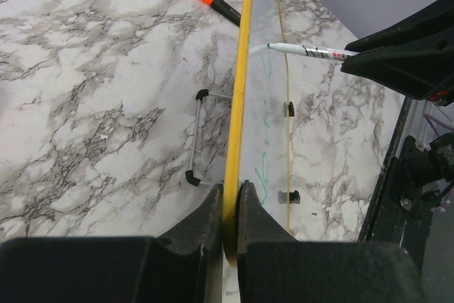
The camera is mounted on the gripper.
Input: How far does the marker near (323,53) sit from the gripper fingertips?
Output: 17.5 centimetres
